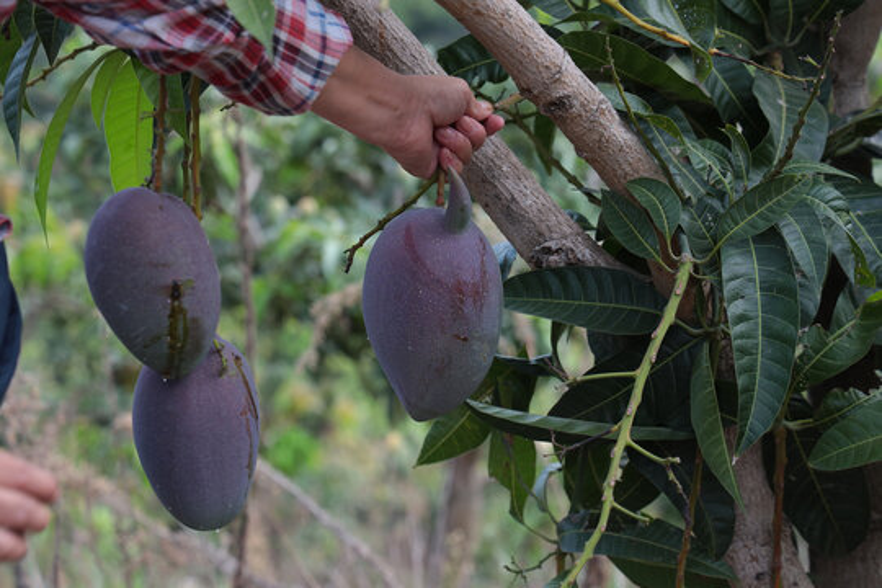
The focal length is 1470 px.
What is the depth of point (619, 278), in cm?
121.5
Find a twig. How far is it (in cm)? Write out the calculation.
Position in the image: (807, 105)
Edge pixels: (768, 180), (841, 13)
Size in the image = √((841 − 768)² + (180 − 13)²) = 182 px
Physical size ≈ 14.2 cm
Depth = focal length × physical size / size in the image = 1470 × 14.2 / 182 = 114.7 cm
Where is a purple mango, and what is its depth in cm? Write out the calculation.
Position in the image: (435, 304)
Edge pixels: (428, 418), (451, 170)
Size in the image = √((451 − 428)² + (418 − 170)²) = 249 px
Physical size ≈ 18.3 cm
Depth = focal length × physical size / size in the image = 1470 × 18.3 / 249 = 108.0 cm
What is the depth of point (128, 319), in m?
1.020
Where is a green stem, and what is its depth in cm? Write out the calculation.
Position in the image: (600, 376)
Edge pixels: (567, 381), (636, 371)
Size in the image = √((636 − 567)² + (381 − 371)²) = 70 px
Physical size ≈ 5.5 cm
Depth = focal length × physical size / size in the image = 1470 × 5.5 / 70 = 115.5 cm
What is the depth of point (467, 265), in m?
1.079
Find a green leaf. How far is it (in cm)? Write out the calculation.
Position in the image: (564, 425)
Edge pixels: (469, 405), (690, 438)
Size in the image = √((690 − 469)² + (438 − 405)²) = 223 px
Physical size ≈ 18.0 cm
Depth = focal length × physical size / size in the image = 1470 × 18.0 / 223 = 118.7 cm
